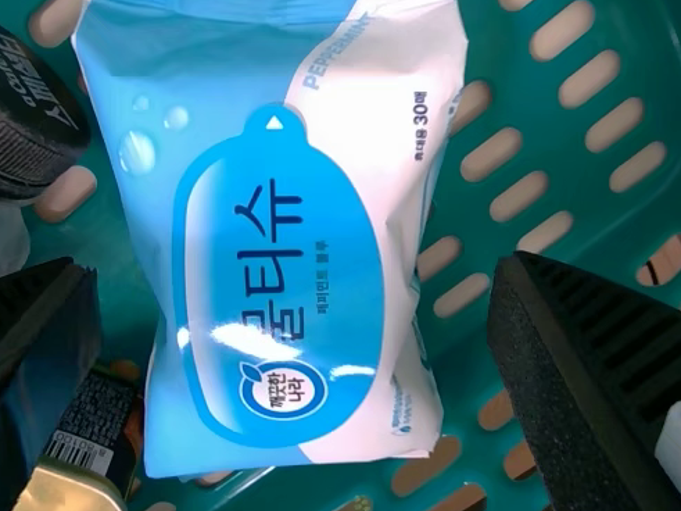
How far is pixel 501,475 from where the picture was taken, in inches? 6.3 inches
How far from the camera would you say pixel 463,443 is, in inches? 6.7 inches
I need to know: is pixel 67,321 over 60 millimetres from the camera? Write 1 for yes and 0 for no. 1
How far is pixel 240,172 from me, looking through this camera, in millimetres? 108 millimetres
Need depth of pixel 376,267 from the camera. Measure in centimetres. 11.7 centimetres
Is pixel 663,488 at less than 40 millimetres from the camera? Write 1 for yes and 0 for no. 0
